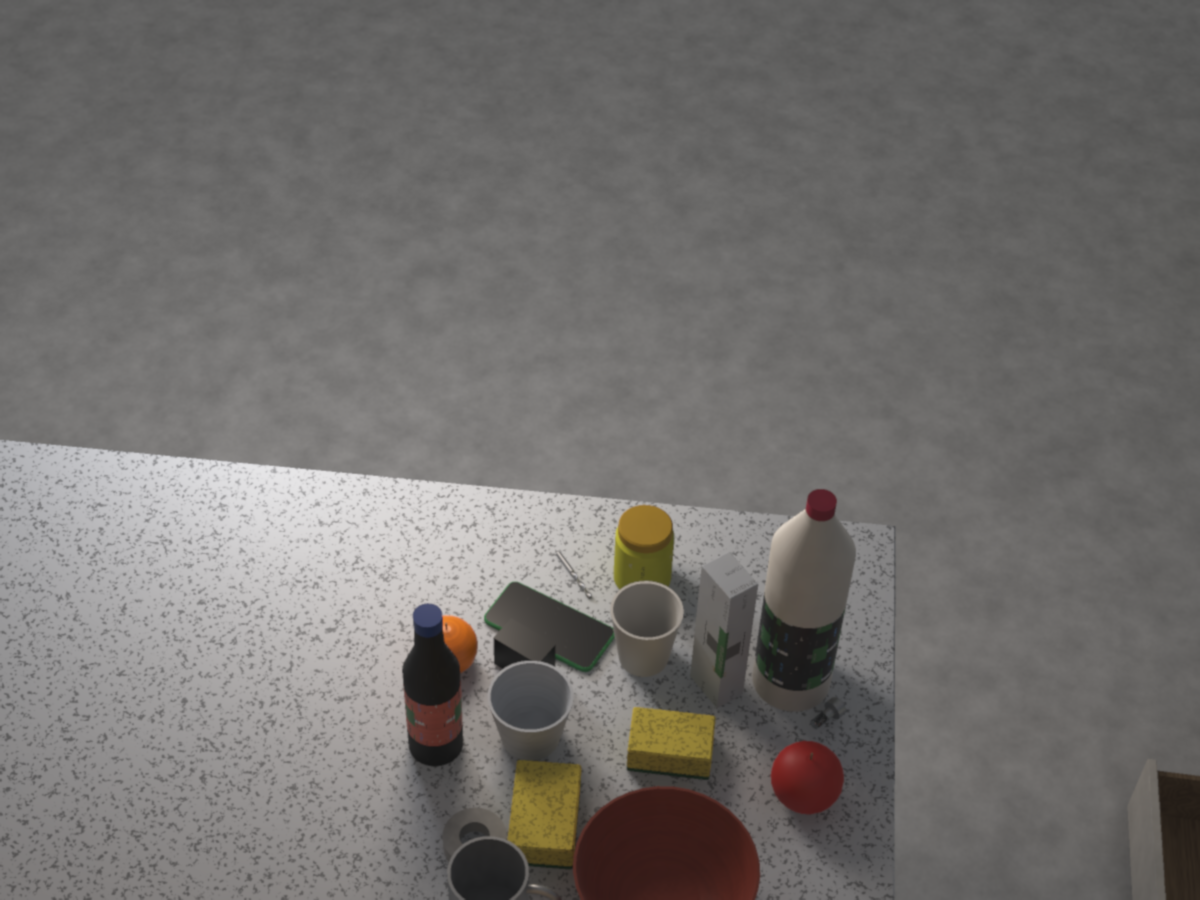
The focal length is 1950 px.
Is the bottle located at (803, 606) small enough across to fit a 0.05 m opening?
No.
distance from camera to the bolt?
2.1 m.
